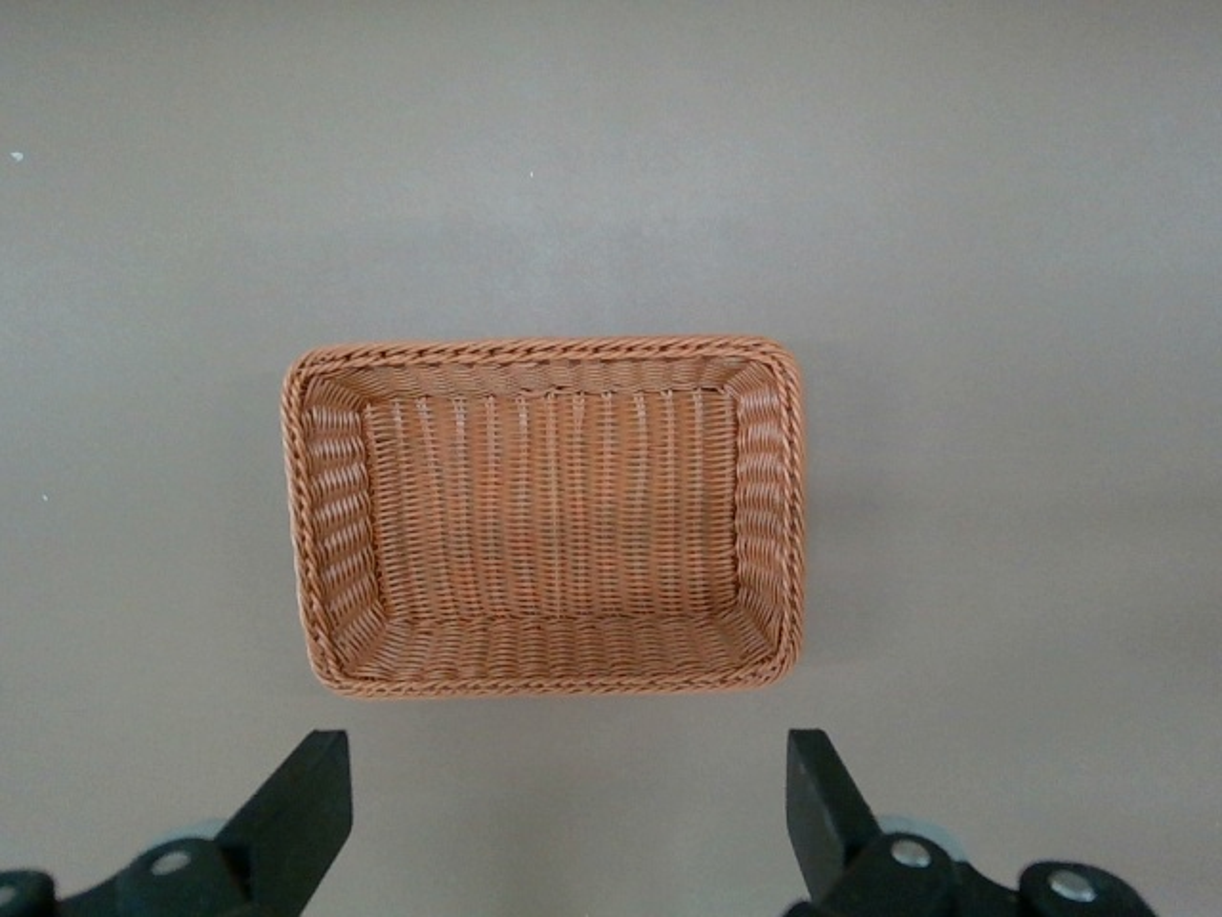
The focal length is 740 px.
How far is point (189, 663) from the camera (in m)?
0.56
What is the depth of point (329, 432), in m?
0.51
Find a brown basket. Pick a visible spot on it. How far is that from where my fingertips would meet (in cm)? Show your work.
Where the fingertips would meet: pixel (570, 746), depth ≈ 16.4 cm
Brown basket: pixel (531, 516), depth ≈ 55.0 cm
Ahead = object depth - fingertip depth = 55.0 - 16.4 = 38.6 cm
Right of the fingertips ≈ -5.3 cm
Down from the fingertips ≈ -2.5 cm
Straight-line distance = √(ahead² + right² + down²) = √(38.6² + (-5.3)² + (-2.5)²) = 39.0 cm
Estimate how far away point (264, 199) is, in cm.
51.4
